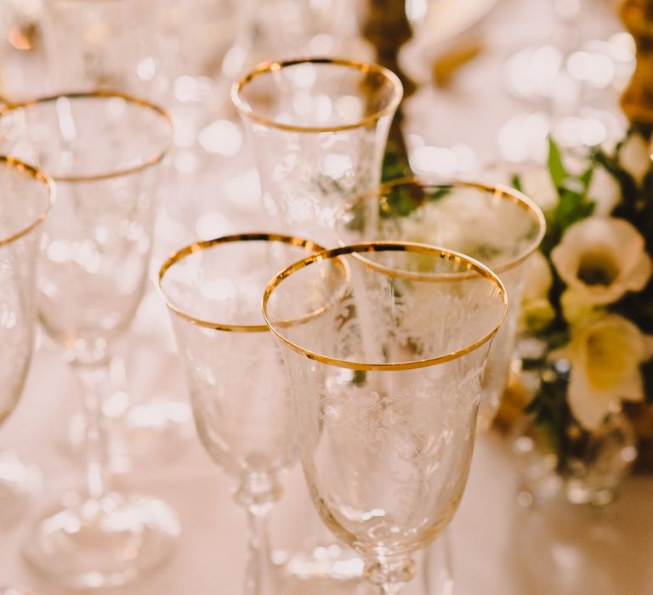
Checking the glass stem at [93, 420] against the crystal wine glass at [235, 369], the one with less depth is the crystal wine glass.
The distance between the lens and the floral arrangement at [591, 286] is 76.0 centimeters.
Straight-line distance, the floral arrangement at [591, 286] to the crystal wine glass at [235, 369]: 18.9 centimeters.
